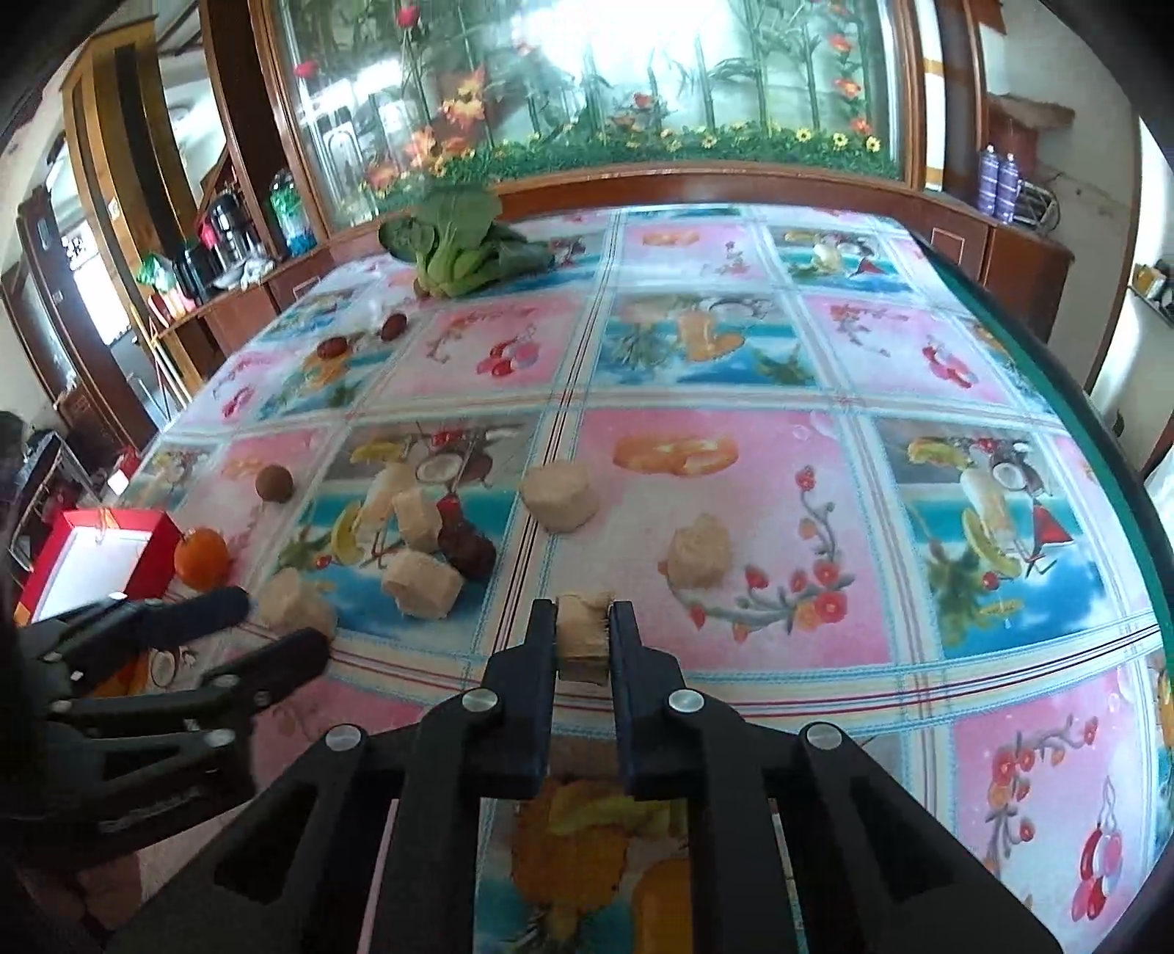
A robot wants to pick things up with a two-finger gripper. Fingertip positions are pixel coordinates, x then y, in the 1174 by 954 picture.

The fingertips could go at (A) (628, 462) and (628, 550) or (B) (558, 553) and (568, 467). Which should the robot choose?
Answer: B

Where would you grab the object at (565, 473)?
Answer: [[501, 526], [619, 486]]

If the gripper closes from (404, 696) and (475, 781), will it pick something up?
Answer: No

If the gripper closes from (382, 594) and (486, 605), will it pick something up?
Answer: Yes

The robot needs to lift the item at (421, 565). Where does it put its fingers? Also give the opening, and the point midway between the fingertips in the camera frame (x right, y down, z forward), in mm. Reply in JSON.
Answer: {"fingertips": [[418, 639], [445, 556]], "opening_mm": 35, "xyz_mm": [-54, 36, 155]}

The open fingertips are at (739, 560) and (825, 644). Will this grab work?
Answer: No

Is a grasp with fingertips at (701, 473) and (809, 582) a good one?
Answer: No

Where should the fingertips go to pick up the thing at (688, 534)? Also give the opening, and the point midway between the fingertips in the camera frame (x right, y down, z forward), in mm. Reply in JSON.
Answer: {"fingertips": [[638, 550], [759, 562]], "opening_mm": 43, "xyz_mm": [40, 21, 153]}

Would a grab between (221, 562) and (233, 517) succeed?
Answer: No

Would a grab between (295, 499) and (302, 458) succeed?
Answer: No

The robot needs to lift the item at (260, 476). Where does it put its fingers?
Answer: [[239, 528], [318, 453]]

